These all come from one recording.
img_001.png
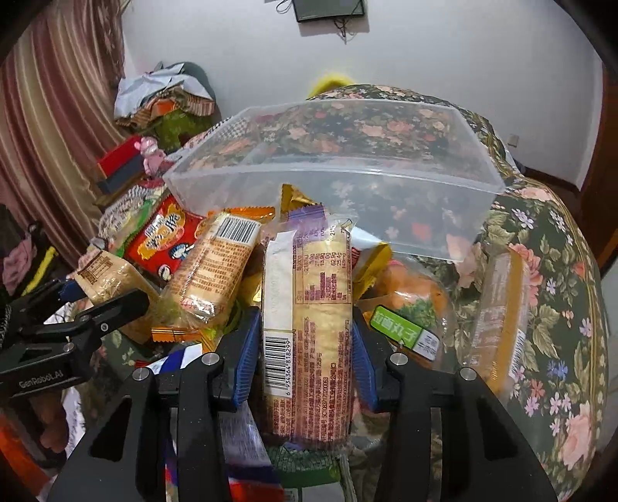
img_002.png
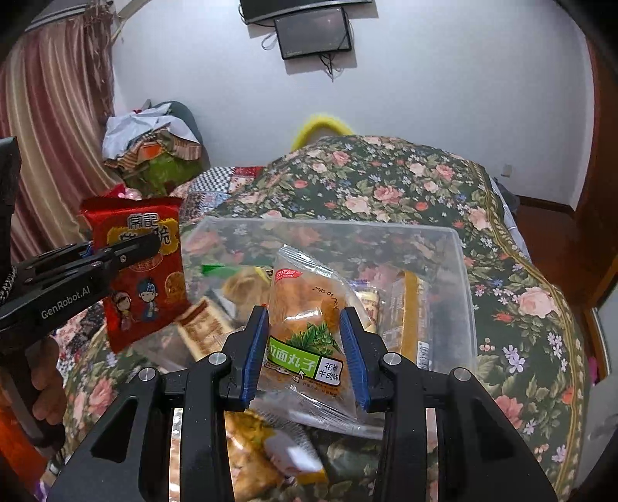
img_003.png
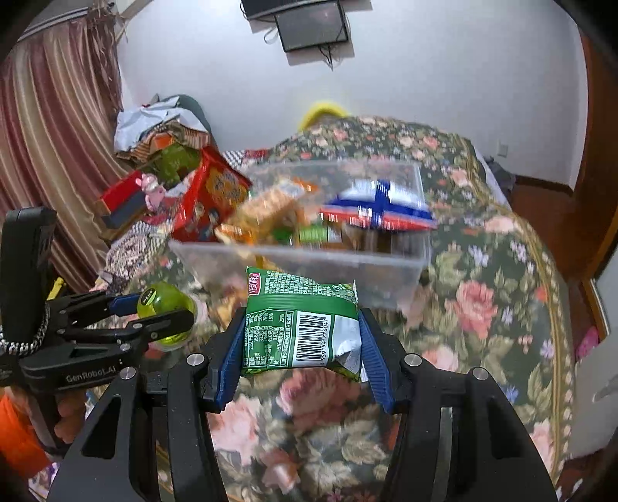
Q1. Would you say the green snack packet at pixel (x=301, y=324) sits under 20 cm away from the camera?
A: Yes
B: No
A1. A

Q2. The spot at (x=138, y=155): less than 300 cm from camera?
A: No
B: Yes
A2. B

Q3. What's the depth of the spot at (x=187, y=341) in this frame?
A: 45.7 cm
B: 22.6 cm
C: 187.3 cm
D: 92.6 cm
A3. B

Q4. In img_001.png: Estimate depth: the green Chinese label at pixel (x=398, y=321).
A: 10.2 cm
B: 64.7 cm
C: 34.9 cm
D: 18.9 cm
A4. A

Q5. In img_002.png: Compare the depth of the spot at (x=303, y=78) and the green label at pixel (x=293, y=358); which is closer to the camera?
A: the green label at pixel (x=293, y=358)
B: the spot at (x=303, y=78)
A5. A

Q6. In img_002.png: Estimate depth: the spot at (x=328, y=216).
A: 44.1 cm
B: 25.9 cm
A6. A

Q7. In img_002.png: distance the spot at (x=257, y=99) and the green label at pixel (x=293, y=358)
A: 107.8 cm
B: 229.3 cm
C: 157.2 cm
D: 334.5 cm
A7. C

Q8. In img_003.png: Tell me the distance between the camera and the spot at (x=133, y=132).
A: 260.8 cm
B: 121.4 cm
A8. B

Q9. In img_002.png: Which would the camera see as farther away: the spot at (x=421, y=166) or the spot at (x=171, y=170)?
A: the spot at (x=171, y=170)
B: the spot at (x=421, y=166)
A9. A

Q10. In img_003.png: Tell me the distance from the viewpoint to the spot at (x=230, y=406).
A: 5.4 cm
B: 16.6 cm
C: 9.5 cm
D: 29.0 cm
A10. B

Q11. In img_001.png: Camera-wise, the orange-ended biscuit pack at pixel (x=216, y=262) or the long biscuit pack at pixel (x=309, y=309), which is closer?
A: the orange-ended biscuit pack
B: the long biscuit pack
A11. B

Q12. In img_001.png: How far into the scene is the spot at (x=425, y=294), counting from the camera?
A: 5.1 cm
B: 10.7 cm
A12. B

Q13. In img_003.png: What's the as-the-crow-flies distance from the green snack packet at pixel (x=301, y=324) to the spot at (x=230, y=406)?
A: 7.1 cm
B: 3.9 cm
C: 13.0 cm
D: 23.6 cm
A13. C

